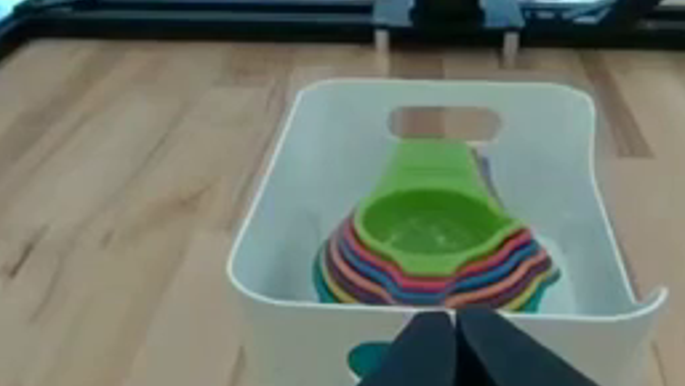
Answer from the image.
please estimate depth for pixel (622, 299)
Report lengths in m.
0.321 m

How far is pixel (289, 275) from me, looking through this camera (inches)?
15.0 in

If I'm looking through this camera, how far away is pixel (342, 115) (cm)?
44.9 cm

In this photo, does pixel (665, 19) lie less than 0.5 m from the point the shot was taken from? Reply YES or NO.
NO

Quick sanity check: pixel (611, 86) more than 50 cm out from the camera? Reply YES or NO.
YES

